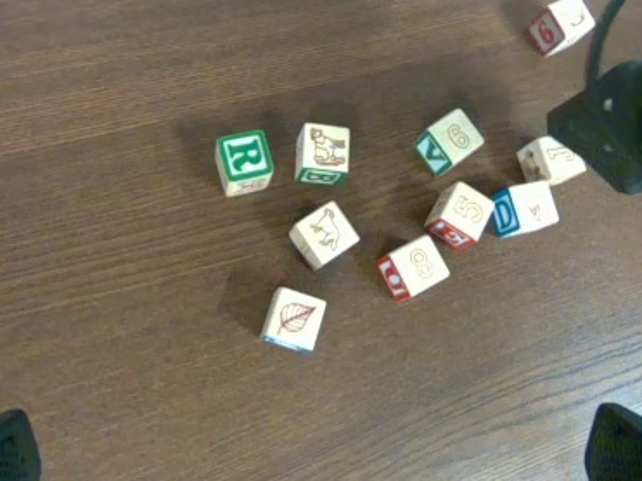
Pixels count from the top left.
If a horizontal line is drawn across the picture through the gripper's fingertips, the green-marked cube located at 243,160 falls above it.
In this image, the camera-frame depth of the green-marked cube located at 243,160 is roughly 13.7 inches.
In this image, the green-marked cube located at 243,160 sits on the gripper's left.
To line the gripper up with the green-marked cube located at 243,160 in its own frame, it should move 1.8 inches to the left and 1.4 inches down.
